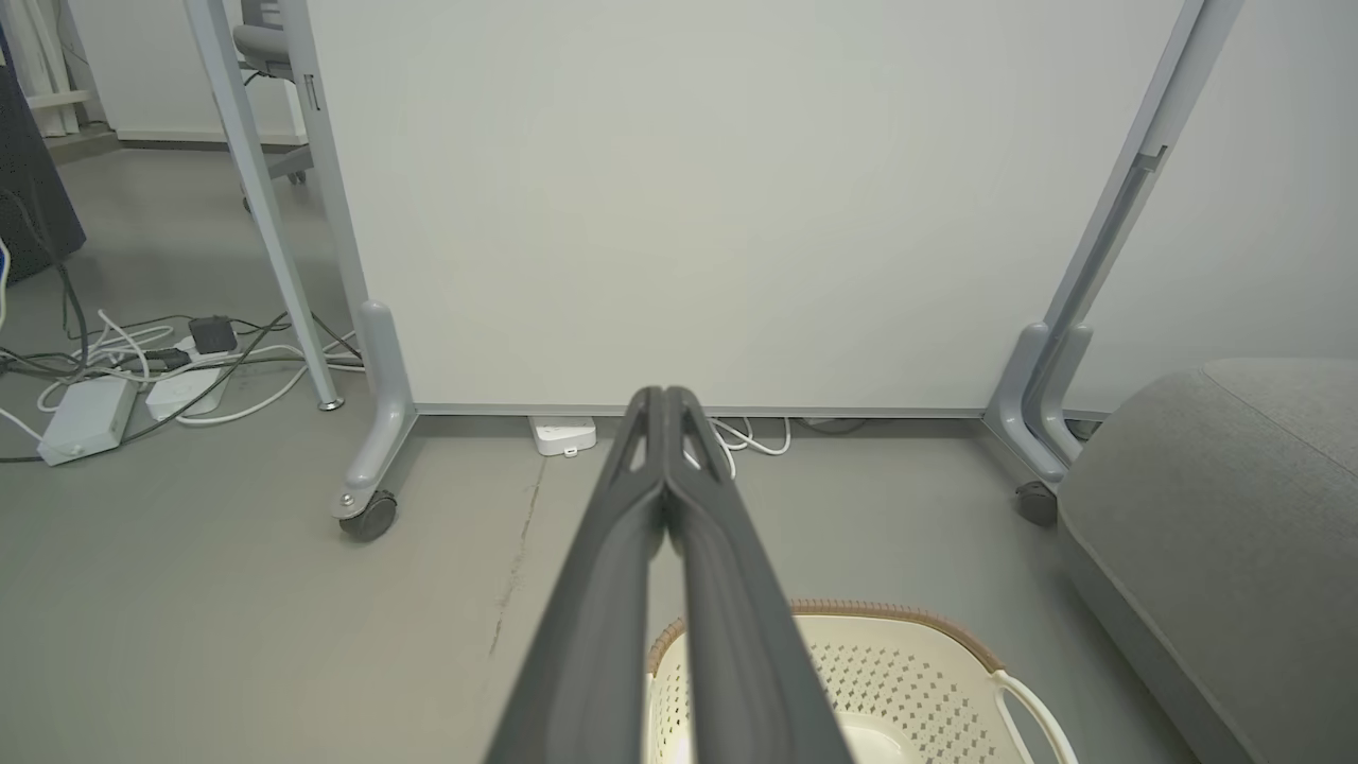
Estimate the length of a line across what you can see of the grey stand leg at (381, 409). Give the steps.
Real size ≈ 29.0 cm
Edge pixels: (364, 540), (393, 321)
Apparent size = sqrt((393 - 364)^2 + (540 - 321)^2) = 221 px
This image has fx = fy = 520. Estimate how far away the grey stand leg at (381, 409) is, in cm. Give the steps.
Depth = focal length * real size / apparent size = 520 * 29.0 / 221 = 68.2 cm
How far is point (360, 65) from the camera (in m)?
0.537
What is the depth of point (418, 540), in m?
0.659
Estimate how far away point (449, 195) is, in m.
0.616
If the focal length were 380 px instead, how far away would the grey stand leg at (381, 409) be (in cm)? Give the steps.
Depth = focal length * real size / apparent size = 380 * 29.0 / 221 = 49.9 cm
